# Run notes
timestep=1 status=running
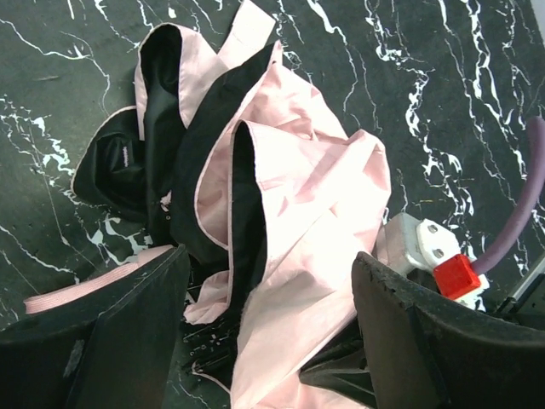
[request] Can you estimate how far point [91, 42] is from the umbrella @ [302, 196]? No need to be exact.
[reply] 18 cm.
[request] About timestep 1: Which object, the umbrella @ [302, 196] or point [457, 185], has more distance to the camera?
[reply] Point [457, 185].
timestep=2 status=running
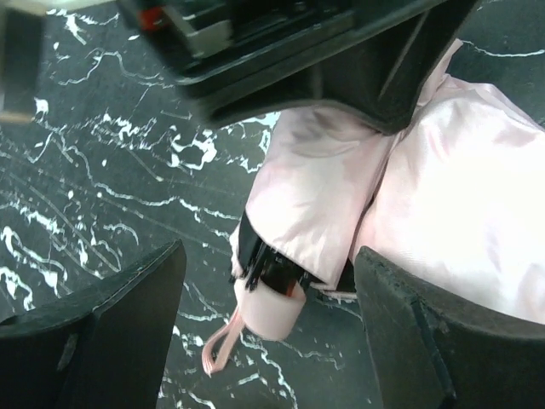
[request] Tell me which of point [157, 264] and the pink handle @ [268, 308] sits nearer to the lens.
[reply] Point [157, 264].
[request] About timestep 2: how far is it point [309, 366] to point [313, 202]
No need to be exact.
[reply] 12 cm.
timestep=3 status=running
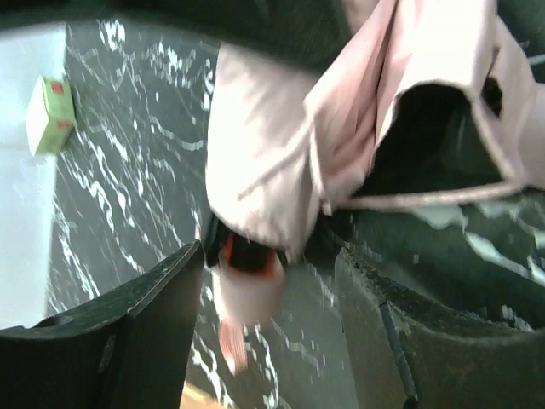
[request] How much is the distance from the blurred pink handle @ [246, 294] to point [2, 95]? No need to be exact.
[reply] 52 cm.
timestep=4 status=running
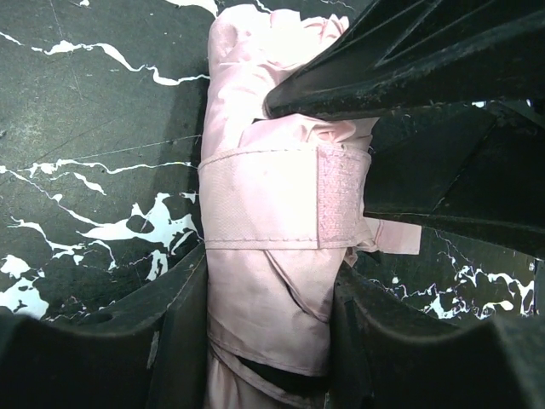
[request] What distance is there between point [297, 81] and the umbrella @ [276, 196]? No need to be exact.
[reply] 4 cm.
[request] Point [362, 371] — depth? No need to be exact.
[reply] 8 cm.
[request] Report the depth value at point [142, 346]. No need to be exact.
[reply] 7 cm.
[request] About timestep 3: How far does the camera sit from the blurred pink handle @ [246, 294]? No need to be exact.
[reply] 16 cm.
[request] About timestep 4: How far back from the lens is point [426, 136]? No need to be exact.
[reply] 13 cm.
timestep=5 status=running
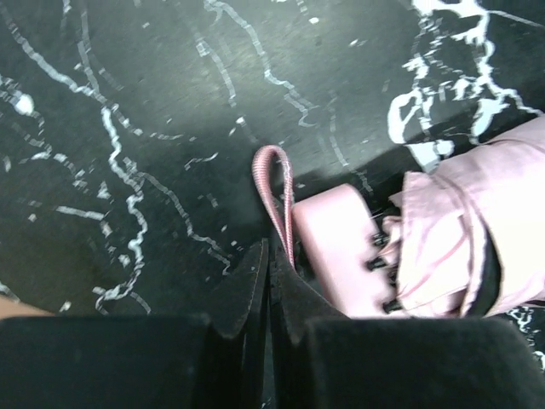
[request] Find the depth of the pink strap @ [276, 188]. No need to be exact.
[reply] 15 cm.
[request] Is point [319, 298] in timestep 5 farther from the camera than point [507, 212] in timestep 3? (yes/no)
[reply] No.
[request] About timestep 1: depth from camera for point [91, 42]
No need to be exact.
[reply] 24 cm.
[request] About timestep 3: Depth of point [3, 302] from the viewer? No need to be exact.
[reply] 64 cm.
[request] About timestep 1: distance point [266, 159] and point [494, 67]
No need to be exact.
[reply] 38 cm.
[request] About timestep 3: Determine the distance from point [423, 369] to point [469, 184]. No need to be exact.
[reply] 8 cm.
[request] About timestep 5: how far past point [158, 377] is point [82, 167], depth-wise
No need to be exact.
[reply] 11 cm.
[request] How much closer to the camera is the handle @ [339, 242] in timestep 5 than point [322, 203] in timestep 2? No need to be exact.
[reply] 4 cm.
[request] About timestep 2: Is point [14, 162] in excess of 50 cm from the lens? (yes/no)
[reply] No.
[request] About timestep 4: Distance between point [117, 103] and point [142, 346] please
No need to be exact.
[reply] 10 cm.
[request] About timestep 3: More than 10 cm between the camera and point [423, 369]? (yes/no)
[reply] No.
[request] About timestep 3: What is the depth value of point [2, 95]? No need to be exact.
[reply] 49 cm.
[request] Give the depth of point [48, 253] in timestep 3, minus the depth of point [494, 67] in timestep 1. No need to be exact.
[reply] 22 cm.
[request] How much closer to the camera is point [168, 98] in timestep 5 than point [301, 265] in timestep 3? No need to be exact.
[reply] 5 cm.
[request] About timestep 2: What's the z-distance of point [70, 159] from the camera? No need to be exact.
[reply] 32 cm.
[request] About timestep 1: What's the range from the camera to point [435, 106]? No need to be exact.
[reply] 38 cm.
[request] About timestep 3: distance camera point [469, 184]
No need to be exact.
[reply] 13 cm.
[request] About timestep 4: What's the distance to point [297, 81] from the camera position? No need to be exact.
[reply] 11 cm.
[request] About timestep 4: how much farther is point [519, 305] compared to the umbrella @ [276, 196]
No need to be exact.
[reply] 16 cm.
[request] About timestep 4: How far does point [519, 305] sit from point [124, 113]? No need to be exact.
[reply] 28 cm.
